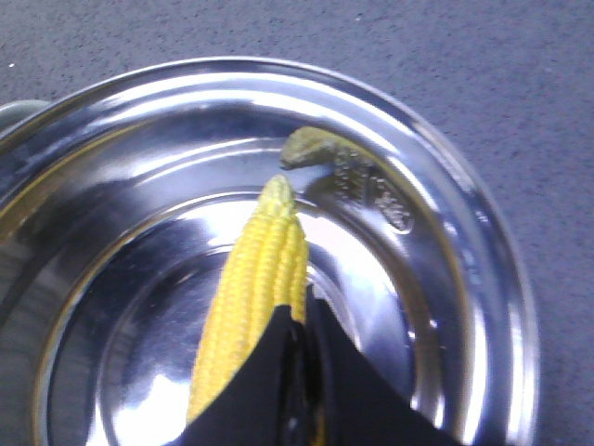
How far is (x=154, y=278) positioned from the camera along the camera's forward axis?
0.830 feet

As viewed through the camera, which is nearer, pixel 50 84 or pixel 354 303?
pixel 354 303

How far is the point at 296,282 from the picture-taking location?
17.4 cm

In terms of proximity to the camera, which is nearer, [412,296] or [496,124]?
[412,296]

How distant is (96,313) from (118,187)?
0.229ft

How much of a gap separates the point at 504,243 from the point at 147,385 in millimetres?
184

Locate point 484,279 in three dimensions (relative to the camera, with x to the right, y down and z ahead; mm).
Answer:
(61, 22, 148)

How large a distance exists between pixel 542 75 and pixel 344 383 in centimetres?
36.4

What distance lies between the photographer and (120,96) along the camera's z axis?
0.673 ft

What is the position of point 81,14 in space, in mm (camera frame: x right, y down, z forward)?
(-206, -191, 446)

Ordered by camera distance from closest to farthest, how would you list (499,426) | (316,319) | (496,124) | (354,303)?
(316,319) < (499,426) < (354,303) < (496,124)

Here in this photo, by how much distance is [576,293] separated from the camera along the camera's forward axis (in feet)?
0.912

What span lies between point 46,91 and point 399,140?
345 millimetres

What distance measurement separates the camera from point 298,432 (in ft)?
0.333

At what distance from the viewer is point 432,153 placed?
6.77 inches

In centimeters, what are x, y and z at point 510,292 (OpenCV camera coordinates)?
(6.7, 2.5, 14.3)

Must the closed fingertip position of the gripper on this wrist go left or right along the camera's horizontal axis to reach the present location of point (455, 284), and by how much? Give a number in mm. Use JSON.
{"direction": "right", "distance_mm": 52}

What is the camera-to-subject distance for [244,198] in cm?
25.0

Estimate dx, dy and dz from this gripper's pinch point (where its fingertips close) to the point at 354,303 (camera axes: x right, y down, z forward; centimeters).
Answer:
(2.7, 1.4, 11.7)

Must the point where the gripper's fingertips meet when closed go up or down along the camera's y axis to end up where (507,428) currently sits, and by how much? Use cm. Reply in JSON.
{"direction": "down", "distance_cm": 2.8}

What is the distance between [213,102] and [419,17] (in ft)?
0.898

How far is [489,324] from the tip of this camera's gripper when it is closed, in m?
0.063

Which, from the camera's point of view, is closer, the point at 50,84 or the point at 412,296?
the point at 412,296

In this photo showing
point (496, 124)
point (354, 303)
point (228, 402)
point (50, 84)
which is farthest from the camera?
point (50, 84)

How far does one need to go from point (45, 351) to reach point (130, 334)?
0.040m

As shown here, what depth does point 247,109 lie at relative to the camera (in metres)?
0.207

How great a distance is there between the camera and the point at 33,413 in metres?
0.224
